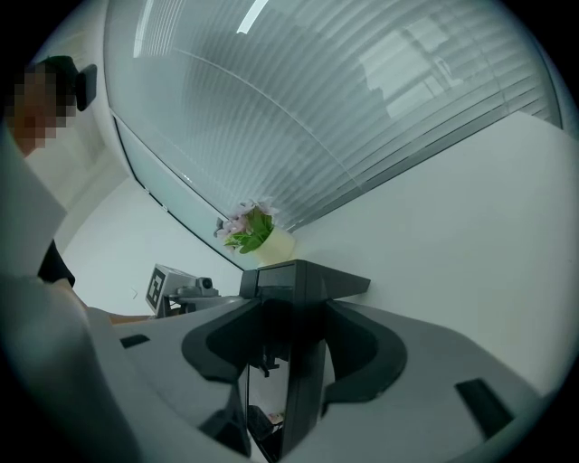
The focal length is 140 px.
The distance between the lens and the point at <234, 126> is 294 millimeters.
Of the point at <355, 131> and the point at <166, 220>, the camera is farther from the point at <166, 220>.
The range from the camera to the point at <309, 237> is 365 millimeters.
